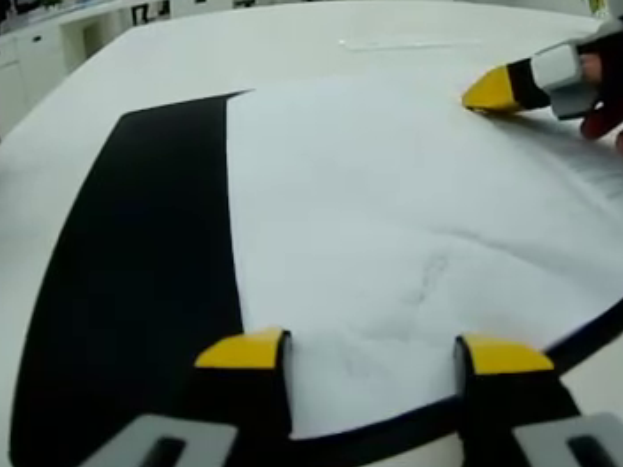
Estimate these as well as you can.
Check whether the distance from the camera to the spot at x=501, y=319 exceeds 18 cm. No.
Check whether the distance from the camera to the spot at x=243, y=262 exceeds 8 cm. Yes.
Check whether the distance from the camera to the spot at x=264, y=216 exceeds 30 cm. No.
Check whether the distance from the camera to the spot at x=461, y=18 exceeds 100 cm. No.
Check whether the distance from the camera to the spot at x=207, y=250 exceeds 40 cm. No.
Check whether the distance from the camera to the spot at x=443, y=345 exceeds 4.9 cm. Yes.
